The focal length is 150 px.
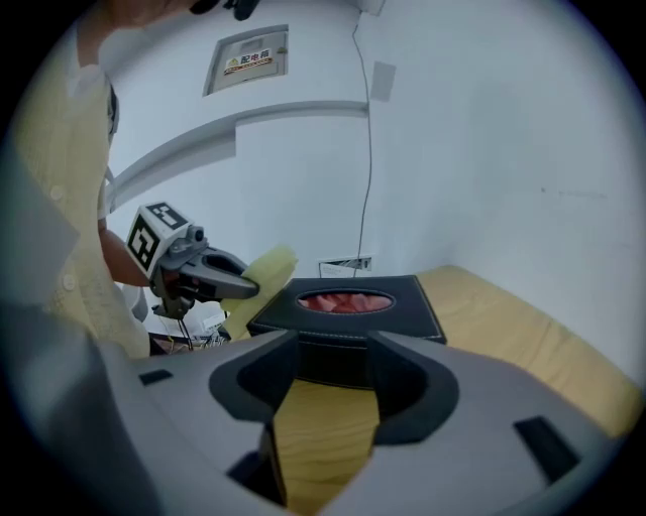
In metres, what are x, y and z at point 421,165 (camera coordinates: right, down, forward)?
(0.347, -0.337, 0.467)

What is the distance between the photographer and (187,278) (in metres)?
0.152

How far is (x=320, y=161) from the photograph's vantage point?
657mm

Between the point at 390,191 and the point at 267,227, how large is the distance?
0.650 meters

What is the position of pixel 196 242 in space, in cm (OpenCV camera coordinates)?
(-19.4, -2.0, 18.2)

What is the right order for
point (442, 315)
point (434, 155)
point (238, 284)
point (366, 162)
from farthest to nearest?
point (366, 162) → point (434, 155) → point (442, 315) → point (238, 284)

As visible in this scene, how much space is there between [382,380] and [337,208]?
0.725 meters

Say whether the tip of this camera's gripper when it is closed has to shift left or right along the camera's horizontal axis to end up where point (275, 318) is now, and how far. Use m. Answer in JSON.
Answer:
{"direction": "left", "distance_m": 0.051}

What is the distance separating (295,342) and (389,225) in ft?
2.589

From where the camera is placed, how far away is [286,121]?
1.890 feet

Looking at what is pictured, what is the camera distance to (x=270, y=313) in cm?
16.1

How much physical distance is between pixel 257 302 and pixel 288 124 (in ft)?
2.626

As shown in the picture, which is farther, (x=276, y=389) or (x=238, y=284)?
(x=238, y=284)

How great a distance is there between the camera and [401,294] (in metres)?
0.165

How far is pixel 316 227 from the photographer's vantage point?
74.9 cm

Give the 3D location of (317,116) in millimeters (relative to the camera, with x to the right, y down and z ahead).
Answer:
(-53, -680, 585)

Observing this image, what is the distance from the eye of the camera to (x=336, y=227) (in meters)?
0.760

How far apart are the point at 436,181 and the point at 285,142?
2.183 ft

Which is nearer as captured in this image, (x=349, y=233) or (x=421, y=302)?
(x=421, y=302)

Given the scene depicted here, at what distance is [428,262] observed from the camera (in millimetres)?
522

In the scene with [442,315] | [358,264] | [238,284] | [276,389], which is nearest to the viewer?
[276,389]

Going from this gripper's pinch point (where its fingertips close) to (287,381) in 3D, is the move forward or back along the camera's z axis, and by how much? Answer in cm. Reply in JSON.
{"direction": "back", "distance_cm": 2.1}

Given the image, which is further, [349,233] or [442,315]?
[349,233]

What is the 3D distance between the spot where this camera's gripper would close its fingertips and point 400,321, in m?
0.083

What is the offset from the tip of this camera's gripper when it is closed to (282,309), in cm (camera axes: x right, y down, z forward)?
(-4.6, 0.9, 5.9)

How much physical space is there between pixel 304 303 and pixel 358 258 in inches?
26.29

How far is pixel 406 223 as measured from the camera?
63.9 centimetres
